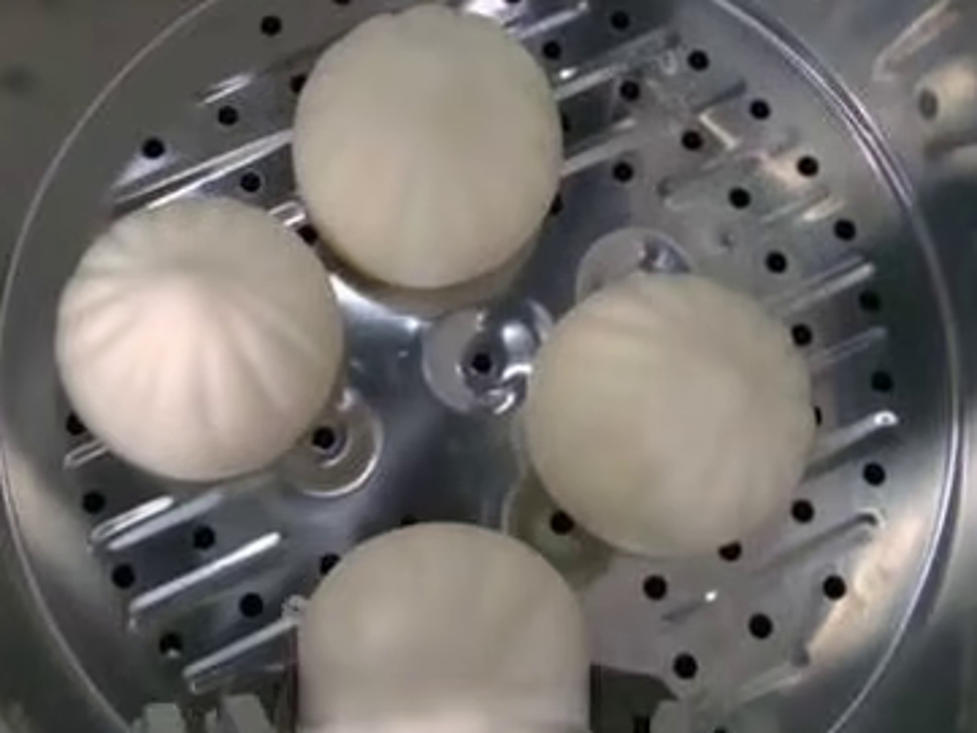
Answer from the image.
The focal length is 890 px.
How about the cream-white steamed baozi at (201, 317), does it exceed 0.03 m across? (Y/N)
Y
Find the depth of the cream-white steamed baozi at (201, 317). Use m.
0.215 m
